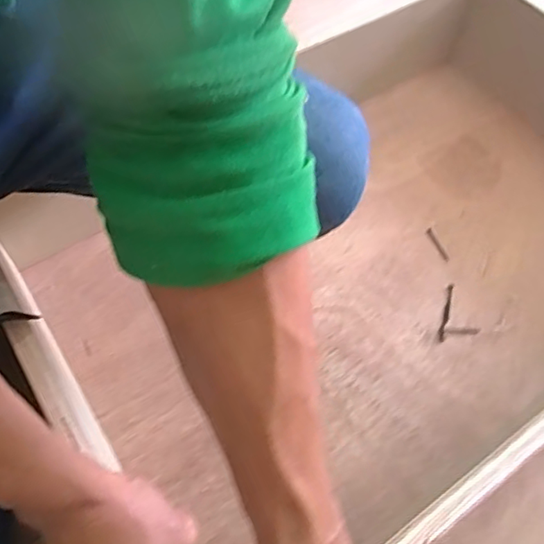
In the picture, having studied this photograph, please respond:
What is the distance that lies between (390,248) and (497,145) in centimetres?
23.4

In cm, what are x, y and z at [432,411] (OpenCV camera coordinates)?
(16.8, 14.5, 59.0)

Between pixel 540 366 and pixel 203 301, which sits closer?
pixel 203 301

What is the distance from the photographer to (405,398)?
59.3 centimetres

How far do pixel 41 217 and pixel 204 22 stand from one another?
0.527 meters

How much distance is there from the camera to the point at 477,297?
652mm

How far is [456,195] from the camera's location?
0.736 m

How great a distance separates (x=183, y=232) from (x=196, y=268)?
17mm

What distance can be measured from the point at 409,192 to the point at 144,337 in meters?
0.391

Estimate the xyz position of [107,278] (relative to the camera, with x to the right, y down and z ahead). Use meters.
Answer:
(-0.194, 0.007, 0.651)

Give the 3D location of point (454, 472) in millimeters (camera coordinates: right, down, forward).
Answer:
(179, 195, 556)

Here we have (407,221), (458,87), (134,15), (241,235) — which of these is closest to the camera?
(134,15)

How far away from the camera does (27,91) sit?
0.376 meters

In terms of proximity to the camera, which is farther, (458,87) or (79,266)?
(458,87)

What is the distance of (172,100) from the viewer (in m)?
0.199

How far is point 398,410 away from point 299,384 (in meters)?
0.345

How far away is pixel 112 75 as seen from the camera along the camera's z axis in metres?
0.198

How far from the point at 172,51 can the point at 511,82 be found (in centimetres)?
72.6

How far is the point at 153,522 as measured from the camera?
37.7 centimetres

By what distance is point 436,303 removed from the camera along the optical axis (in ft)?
2.155

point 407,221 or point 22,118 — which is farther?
point 407,221

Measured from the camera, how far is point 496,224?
70.8 cm

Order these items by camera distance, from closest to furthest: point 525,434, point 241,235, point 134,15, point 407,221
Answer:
point 134,15
point 241,235
point 525,434
point 407,221
